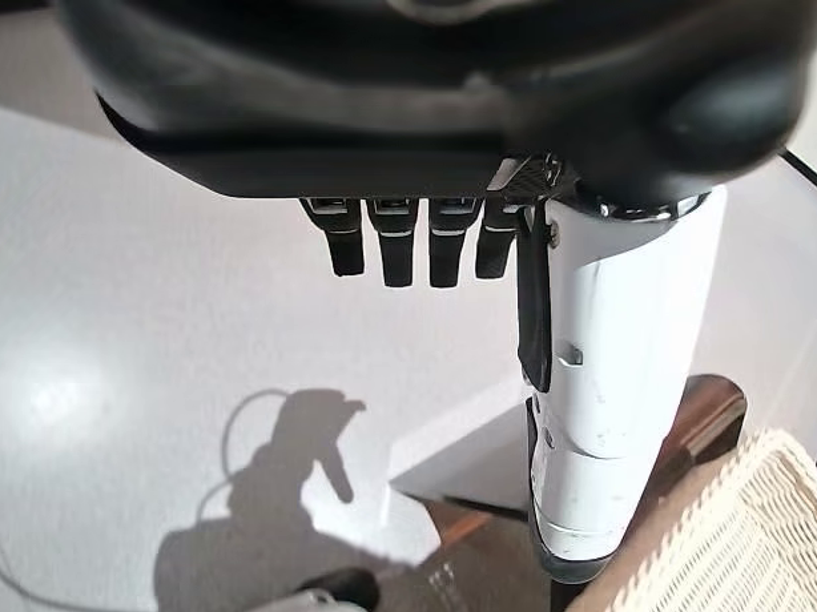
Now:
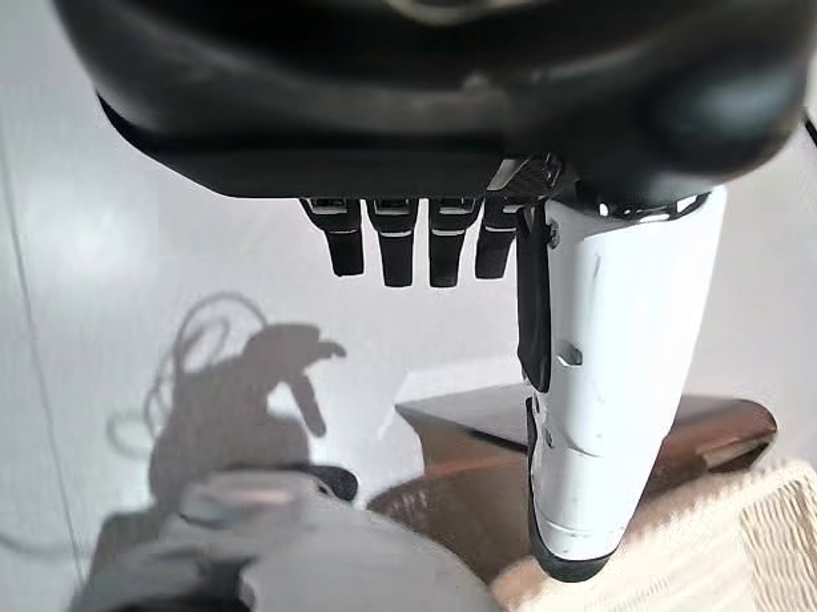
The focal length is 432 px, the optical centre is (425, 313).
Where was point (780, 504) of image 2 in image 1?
[772, 474]
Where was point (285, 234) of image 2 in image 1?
[228, 355]
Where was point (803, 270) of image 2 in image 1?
[729, 212]
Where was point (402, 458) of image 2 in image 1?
[411, 536]
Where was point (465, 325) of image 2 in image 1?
[433, 379]
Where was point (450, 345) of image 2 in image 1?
[426, 404]
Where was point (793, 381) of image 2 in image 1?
[761, 315]
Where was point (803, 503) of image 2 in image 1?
[791, 468]
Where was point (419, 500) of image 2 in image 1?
[445, 575]
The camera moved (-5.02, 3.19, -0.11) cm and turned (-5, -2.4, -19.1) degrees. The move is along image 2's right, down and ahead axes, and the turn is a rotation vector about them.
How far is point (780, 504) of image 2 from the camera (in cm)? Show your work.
Same point in image 1: (772, 474)
Lens distortion: small
Corrected for the turn = (772, 474) rotated by (5, 2.4, 19.1) degrees = (722, 543)
Parallax in x = 722 - 780 = -58 px
Pixels from centre = 722 - 425 = 297 px
Depth = (focal length * move right - pixels from centre * move ahead) / parallax = (432 * (-5.02) - 297 * (-0.11)) / (-58) = (-2168.64 - (-32.67)) / (-58) = -2135.97 / (-58) = 36.8 cm
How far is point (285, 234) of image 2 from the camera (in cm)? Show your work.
Same point in image 1: (228, 355)
Lens distortion: small
Corrected for the turn = (228, 355) rotated by (5, 2.4, 19.1) degrees = (252, 255)
Parallax in x = 252 - 285 = -33 px
Pixels from centre = 252 - 425 = -173 px
Depth = (focal length * move right - pixels from centre * move ahead) / parallax = (432 * (-5.02) - (-173) * (-0.11)) / (-33) = (-2168.64 - 19.03) / (-33) = -2187.67 / (-33) = 66.3 cm
